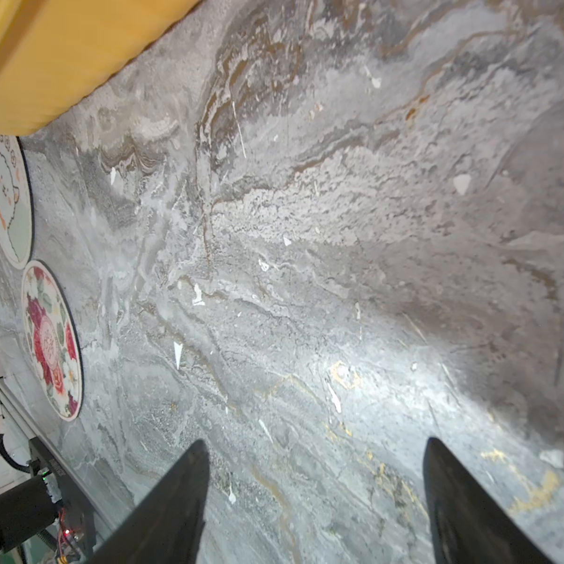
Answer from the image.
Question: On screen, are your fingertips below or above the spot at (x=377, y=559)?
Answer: The fingertips appear above the spot at (x=377, y=559) in the picture.

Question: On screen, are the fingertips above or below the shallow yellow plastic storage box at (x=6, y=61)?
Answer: In the photo, the fingertips are below the shallow yellow plastic storage box at (x=6, y=61).

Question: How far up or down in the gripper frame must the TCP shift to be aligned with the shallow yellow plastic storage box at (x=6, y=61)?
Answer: It's 109mm up in the gripper's frame.

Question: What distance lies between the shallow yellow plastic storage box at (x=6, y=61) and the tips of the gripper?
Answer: About 232mm straight-line.

